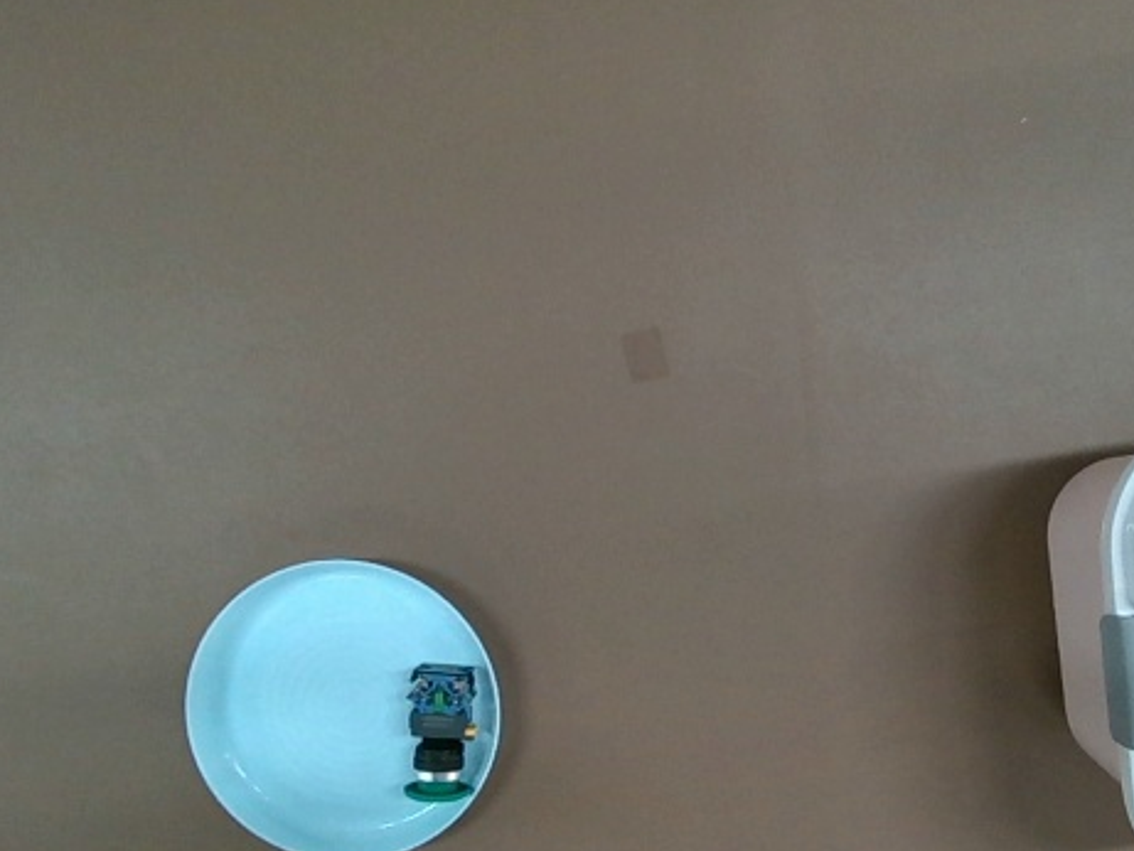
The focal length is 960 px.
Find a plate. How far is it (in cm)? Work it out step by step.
Position in the image: (298, 682)
Edge pixels: (188, 712), (500, 712)
Size in the image = 500 - 188 = 312 px
Physical size ≈ 18.5 cm
Depth = focal length * physical size / size in the image = 960 * 18.5 / 312 = 56.9 cm
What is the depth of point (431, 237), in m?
0.558
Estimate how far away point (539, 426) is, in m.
0.573
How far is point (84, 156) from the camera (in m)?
0.545
